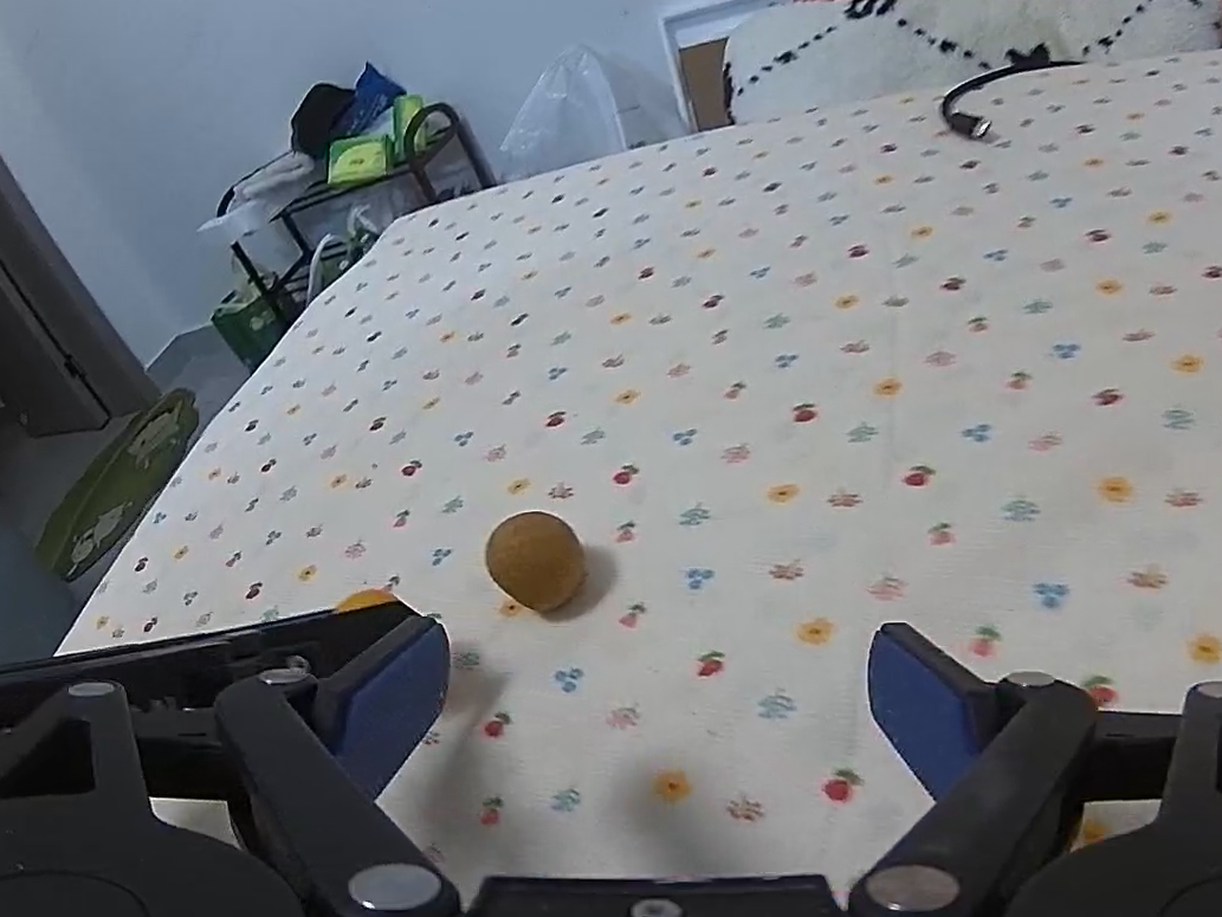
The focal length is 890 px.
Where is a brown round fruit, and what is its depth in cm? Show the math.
Pixel: (534, 562)
Endpoints: (510, 516), (564, 609)
Size in the image = sqrt((564 - 510)^2 + (609 - 516)^2) = 108 px
True size ≈ 2.9 cm
Depth = focal length * true size / size in the image = 890 * 2.9 / 108 = 23.9 cm
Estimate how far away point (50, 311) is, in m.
2.30
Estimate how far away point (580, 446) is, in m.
0.28
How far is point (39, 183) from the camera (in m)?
2.12
